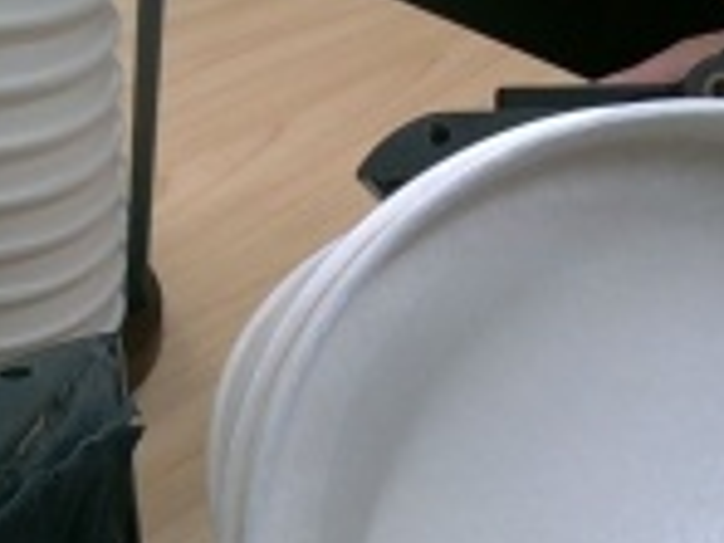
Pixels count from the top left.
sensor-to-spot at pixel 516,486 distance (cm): 7.9
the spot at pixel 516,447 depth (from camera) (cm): 7.9
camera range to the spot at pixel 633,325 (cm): 7.9
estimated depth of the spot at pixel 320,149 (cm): 43.6
